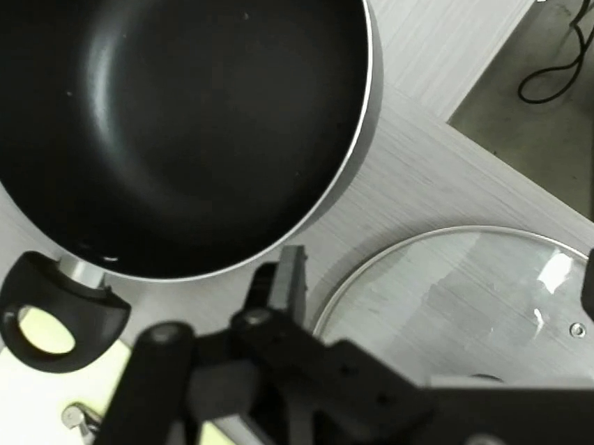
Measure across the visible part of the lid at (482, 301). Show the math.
Real span ≈ 10.8 cm
Opposite edges: (479, 376), (487, 226)
Span in pixels = √((487 − 479)² + (376 − 226)²) = 150 px
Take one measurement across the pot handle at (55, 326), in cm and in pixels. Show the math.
Real span ≈ 5.5 cm
Opposite edges: (41, 370), (72, 279)
Span in pixels = √((72 − 41)² + (370 − 279)²) = 96 px
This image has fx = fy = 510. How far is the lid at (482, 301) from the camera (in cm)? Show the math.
Distance = focal length × real span ÷ span in pixels = 510 × 10.8 ÷ 150 = 36.7 cm
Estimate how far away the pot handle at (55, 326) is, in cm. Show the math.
Distance = focal length × real span ÷ span in pixels = 510 × 5.5 ÷ 96 = 29.2 cm
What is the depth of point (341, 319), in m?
0.384
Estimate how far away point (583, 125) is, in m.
1.290
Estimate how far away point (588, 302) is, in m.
0.160
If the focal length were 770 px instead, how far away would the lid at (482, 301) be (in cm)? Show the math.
Distance = focal length × real span ÷ span in pixels = 770 × 10.8 ÷ 150 = 55.4 cm
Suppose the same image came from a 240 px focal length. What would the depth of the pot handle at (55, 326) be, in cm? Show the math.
Distance = focal length × real span ÷ span in pixels = 240 × 5.5 ÷ 96 = 13.8 cm
